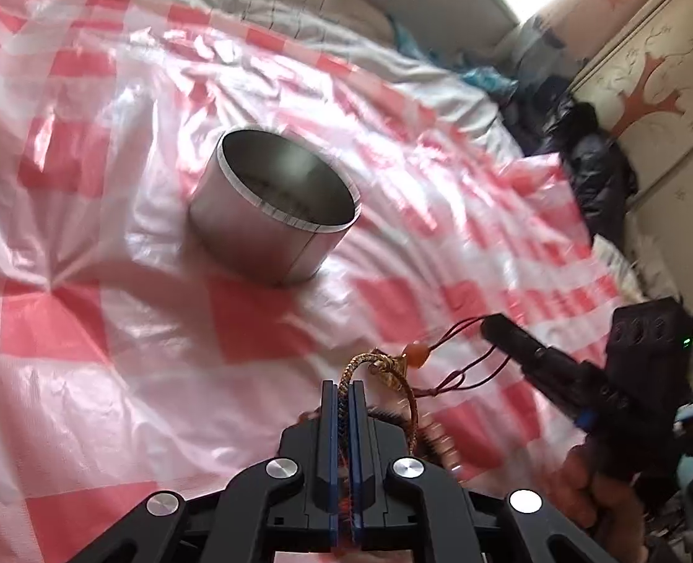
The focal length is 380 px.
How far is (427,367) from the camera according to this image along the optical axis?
0.26 meters

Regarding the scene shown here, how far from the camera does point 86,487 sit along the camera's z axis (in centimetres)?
9.5

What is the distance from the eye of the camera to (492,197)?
637 millimetres

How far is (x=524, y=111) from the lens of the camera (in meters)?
1.13

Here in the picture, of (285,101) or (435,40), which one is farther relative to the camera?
(435,40)

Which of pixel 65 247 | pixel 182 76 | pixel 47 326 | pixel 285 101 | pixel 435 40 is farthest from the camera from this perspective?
pixel 435 40

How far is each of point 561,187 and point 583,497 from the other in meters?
0.80

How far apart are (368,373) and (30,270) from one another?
0.641ft

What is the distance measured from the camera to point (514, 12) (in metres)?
1.10

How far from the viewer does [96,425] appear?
0.375 ft

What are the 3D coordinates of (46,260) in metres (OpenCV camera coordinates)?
(-0.148, -0.012, 0.147)

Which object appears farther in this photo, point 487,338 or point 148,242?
point 487,338

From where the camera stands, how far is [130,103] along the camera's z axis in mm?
216

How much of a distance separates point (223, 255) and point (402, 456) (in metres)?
0.16

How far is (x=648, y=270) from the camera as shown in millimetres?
1044

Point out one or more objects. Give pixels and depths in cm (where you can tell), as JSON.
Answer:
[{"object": "braided gold cord bracelet", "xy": [388, 383]}, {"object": "tree decal", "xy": [650, 101]}, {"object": "thin dark red cord", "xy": [453, 335]}, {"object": "orange bead", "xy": [416, 353]}, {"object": "red-and-white checked plastic sheet", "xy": [29, 327], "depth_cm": 12.2}]

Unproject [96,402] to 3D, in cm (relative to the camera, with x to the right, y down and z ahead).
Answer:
(-9.7, 4.6, 12.0)

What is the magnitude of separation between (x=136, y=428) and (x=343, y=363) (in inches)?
4.90
